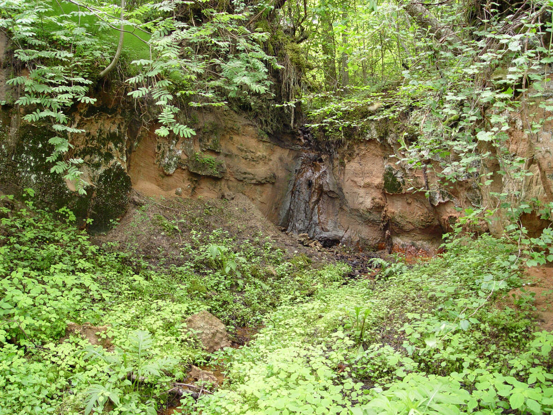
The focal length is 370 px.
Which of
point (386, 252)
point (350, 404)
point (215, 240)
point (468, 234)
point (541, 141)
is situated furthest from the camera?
point (386, 252)

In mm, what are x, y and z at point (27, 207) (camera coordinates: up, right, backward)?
(4, -4412, -6512)

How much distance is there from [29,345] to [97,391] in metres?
1.29

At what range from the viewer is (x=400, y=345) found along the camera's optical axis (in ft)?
14.0

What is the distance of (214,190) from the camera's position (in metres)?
9.92

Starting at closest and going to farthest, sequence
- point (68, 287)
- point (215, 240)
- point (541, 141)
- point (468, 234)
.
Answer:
point (541, 141) < point (68, 287) < point (468, 234) < point (215, 240)

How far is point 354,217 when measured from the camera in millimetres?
10859

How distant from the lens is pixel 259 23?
10203 millimetres

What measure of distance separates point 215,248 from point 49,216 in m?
3.04

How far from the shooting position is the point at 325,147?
11508 mm

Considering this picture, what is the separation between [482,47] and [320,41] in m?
8.76

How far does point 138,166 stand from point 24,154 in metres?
2.53

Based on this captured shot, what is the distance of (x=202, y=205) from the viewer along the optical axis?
9359 millimetres

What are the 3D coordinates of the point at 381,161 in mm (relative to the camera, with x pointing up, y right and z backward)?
(1315, 3007, -10523)

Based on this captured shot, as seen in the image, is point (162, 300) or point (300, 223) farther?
point (300, 223)

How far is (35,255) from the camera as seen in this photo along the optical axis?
561 cm

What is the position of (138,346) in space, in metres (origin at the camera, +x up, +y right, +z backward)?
(-1.39, -1.39, -3.69)

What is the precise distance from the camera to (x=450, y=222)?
9.34 m

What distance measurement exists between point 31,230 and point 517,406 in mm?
6742

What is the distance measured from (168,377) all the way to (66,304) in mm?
1593

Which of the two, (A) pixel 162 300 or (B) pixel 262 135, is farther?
(B) pixel 262 135

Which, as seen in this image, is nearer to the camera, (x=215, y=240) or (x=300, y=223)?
(x=215, y=240)

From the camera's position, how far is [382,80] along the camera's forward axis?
11.0 m
